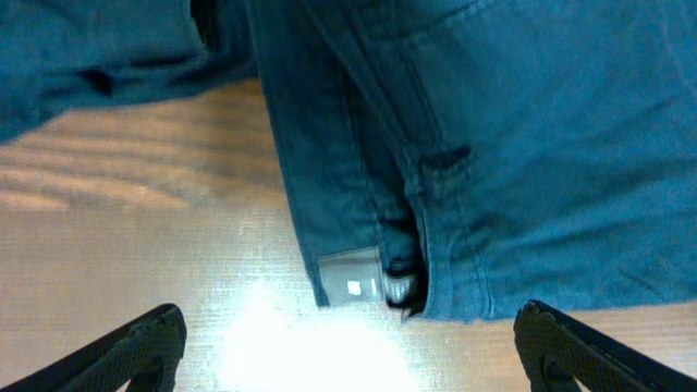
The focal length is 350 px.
Q: How far does the camera sit from pixel x=126, y=113? Measure in cm. Round it. Answer in a sentence.
A: The camera is 18 cm from pixel x=126, y=113.
Q: Distance of pixel x=274, y=40 from the lens? Measure in cm. Round it. Tell me briefly.
A: 16 cm, roughly.
Q: From this vantage point, how far off is pixel x=31, y=147? Measure in cm. Round it. Tell me briefly.
A: 18 cm from the camera.
Q: Depth estimate for pixel x=486, y=301, please. Measure in cm. Round it. Answer in a sentence.
A: The depth is 20 cm.
Q: As seen in the photo, which lies farther from the camera: pixel x=313, y=340 or pixel x=334, y=178? Answer in a sentence.
A: It's pixel x=313, y=340.
